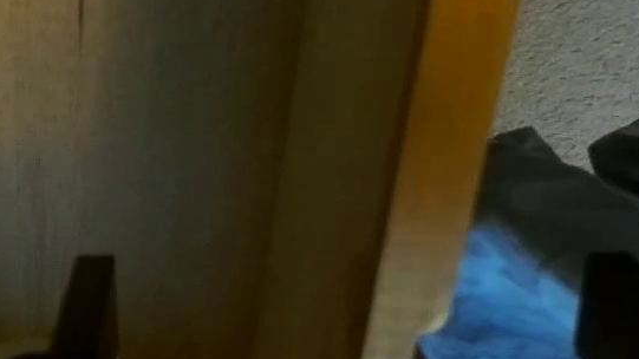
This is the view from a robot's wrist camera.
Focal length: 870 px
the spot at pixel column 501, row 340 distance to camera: 36.6 cm.
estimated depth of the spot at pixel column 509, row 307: 35.3 cm.
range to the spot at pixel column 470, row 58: 13.2 cm.
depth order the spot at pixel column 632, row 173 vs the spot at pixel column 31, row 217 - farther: The spot at pixel column 632, row 173.
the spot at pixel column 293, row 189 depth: 22.4 cm.
